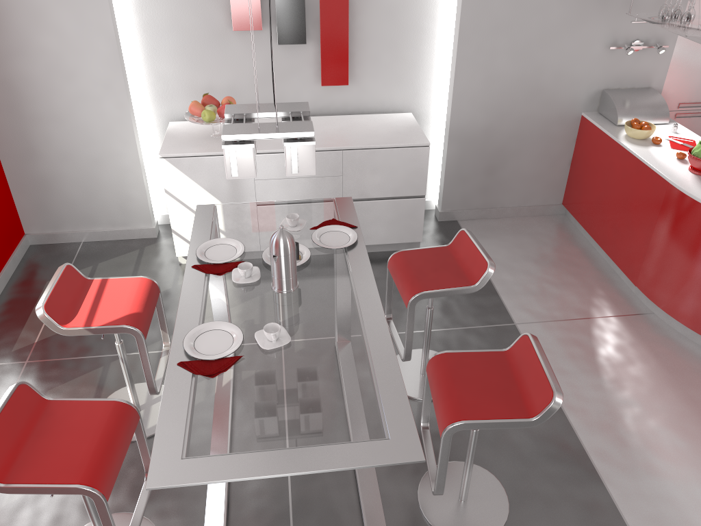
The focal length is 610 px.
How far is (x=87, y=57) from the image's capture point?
13.1 feet

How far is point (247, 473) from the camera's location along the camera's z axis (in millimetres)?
1736

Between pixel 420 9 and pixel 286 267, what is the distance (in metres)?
2.73

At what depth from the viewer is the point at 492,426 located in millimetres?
2254

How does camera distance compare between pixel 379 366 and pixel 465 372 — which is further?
pixel 465 372

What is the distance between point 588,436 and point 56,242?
3.96 metres

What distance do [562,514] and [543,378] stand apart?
0.86 meters

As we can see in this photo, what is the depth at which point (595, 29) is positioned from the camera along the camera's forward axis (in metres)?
4.32

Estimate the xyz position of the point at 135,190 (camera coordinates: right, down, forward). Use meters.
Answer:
(-1.61, -0.54, 4.55)

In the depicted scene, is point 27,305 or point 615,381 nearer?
point 615,381

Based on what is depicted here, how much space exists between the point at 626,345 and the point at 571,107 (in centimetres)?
191

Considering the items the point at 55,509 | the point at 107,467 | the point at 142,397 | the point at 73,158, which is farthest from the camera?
the point at 73,158

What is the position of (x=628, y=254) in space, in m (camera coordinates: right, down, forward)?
(1.90, -0.06, 4.15)

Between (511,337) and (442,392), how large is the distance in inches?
60.1

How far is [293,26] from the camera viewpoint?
4.20 meters

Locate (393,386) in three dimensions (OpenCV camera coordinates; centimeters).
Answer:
(15, 41, 203)

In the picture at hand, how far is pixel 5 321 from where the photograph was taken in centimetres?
389

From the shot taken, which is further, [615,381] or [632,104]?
[632,104]

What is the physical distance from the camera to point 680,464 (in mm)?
2990

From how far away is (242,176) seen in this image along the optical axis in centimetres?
203

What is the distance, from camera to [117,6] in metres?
4.05

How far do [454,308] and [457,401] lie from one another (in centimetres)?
174

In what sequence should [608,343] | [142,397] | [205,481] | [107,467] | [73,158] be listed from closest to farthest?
[205,481]
[107,467]
[142,397]
[608,343]
[73,158]
